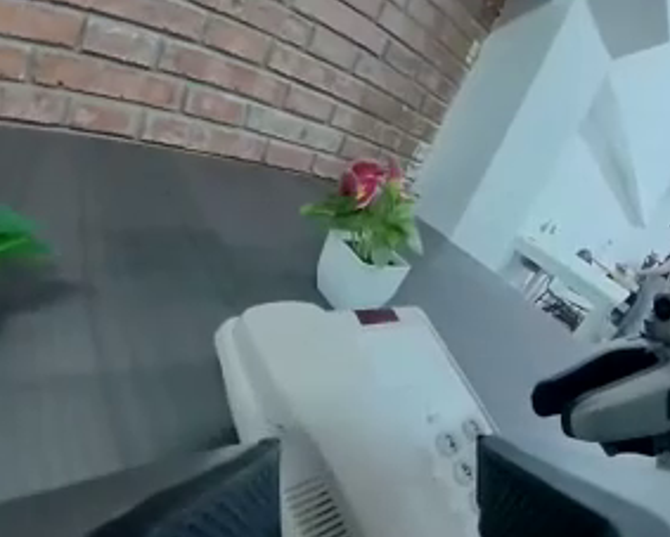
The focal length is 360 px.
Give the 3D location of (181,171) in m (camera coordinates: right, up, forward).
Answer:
(-0.230, 0.144, 0.512)

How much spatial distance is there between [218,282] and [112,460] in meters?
0.186

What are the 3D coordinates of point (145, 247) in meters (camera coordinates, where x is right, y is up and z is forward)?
(-0.178, 0.020, 0.322)

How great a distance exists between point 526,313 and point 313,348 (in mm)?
564

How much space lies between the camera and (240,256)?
377mm

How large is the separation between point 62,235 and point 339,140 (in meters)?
0.614

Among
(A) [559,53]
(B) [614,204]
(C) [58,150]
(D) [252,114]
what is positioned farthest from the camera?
(B) [614,204]

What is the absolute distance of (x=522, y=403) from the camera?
341mm

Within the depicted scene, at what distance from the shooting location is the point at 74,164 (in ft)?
1.313

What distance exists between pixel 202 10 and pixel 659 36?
1.224 meters

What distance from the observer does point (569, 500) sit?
0.050 m

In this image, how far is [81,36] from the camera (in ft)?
1.350

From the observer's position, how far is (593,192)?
2.091 m

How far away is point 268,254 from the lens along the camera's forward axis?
405 mm

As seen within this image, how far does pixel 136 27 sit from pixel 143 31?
1.3cm

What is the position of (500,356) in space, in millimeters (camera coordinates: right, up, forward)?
(208, -112, 418)

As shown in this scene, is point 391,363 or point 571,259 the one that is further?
point 571,259

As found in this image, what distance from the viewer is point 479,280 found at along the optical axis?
2.114 ft

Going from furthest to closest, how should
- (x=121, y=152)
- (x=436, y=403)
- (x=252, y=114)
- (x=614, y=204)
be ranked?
(x=614, y=204)
(x=252, y=114)
(x=121, y=152)
(x=436, y=403)

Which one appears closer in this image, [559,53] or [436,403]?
[436,403]

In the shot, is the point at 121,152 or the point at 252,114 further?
the point at 252,114

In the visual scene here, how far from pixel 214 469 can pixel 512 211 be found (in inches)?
44.80

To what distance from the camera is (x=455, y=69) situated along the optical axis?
0.836 meters
